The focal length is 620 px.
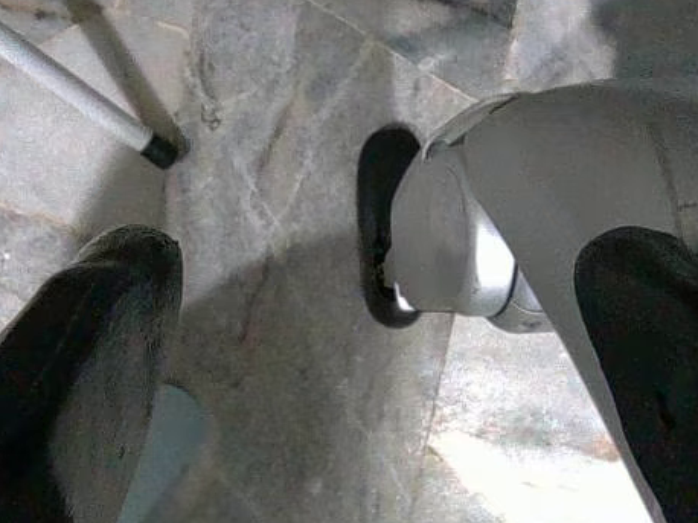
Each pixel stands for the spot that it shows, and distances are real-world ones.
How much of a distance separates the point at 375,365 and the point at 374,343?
2.2 centimetres

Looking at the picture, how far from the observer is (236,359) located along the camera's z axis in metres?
0.62

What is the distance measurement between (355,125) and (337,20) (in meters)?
0.10

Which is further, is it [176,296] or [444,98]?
[444,98]

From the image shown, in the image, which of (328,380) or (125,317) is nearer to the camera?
(125,317)

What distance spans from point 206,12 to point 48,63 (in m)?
0.16

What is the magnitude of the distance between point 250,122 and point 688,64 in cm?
43.1

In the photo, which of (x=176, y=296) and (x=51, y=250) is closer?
(x=176, y=296)

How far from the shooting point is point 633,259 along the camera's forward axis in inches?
3.42

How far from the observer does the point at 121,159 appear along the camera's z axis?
1.946ft

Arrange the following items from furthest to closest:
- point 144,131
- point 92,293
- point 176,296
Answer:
point 144,131 > point 176,296 > point 92,293

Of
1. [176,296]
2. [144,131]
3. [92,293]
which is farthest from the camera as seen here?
[144,131]

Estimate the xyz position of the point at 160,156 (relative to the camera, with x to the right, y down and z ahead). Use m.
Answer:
(-0.177, -0.099, 0.571)

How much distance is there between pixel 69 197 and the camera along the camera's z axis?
597mm

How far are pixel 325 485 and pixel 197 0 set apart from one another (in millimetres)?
498

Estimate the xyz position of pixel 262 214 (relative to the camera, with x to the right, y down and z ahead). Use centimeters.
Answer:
(-8.5, -4.7, 60.3)

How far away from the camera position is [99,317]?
69 mm

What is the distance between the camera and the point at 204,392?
62.6cm

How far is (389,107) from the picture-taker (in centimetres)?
59.0

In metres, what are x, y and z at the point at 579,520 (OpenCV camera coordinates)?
(0.239, 0.268, 0.654)

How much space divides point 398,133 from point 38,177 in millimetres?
355

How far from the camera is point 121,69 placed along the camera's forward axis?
57.9 cm

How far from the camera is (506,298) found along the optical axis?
25.2 cm
